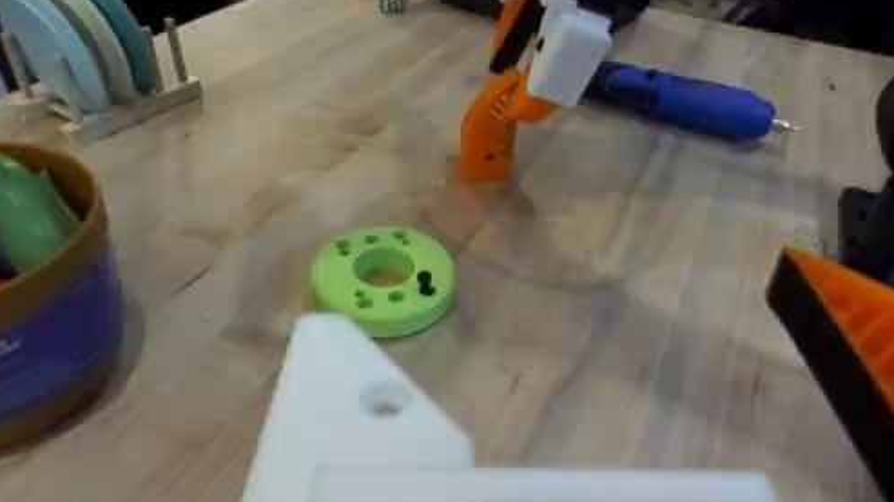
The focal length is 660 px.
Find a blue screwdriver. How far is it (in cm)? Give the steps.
Position in the image: (684, 98)
Edges: (676, 125), (688, 77)
Size in the image = √((688 − 676)² + (125 − 77)²) = 49 px
Physical size ≈ 4.5 cm
Depth = focal length × physical size ÷ size in the image = 660 × 4.5 ÷ 49 = 60.6 cm
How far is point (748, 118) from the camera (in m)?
0.603
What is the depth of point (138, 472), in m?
0.309
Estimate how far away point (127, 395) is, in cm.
34.4
